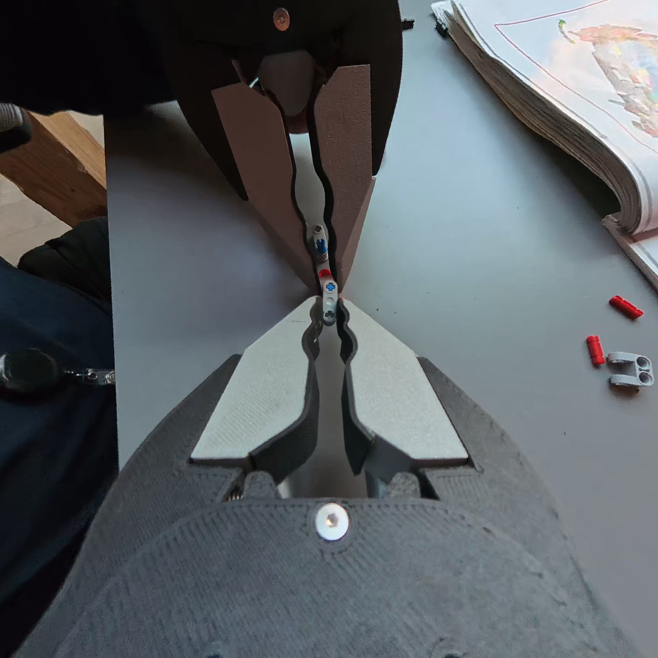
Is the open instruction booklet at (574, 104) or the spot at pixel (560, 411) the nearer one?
The spot at pixel (560, 411).
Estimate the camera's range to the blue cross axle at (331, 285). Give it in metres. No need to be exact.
0.15m.
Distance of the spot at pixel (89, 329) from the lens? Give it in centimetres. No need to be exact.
25cm.
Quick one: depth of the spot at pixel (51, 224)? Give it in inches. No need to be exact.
45in.
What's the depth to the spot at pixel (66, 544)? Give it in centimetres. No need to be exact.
19cm.
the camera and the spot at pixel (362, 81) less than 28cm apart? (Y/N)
Y.
